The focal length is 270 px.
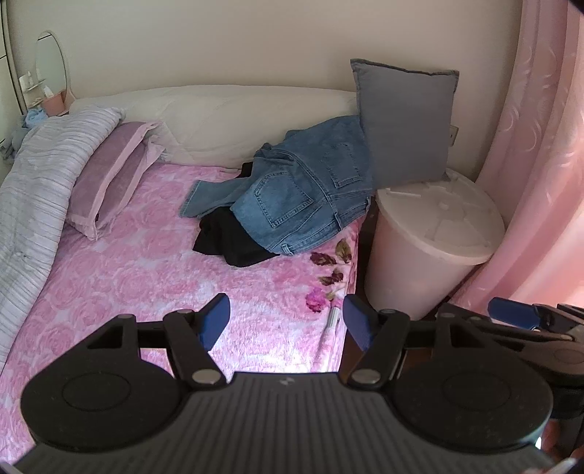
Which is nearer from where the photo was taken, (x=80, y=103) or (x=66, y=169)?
(x=66, y=169)

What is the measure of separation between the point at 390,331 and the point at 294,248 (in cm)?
58.4

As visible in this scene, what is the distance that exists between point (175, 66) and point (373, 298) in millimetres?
1245

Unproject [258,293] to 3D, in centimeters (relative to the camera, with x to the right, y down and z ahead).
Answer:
(-6.5, 13.8, 61.0)

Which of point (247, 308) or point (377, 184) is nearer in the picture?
point (247, 308)

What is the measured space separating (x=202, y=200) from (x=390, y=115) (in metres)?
0.604

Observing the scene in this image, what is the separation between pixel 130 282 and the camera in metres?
0.593

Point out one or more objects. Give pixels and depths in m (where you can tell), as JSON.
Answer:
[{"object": "pink flowered bed", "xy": [146, 277], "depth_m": 0.606}, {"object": "striped quilt", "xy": [40, 182]}, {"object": "grey cushion", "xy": [405, 124], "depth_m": 0.712}, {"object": "black garment", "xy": [230, 241], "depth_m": 0.649}, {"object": "white lidded bin", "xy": [427, 244], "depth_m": 0.670}, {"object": "pink curtain", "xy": [540, 164]}]

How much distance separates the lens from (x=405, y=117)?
27.57 inches

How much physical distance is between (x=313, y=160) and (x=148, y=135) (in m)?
0.602

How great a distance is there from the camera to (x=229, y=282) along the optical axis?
0.626 metres

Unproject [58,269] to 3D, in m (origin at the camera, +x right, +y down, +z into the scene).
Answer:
(-0.687, 0.109, 0.602)

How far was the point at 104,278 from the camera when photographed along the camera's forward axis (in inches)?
23.42

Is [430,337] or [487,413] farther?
[430,337]

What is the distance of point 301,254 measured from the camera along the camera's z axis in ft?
2.236

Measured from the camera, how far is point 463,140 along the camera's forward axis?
0.824 m

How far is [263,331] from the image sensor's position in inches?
21.69

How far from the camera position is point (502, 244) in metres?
0.589
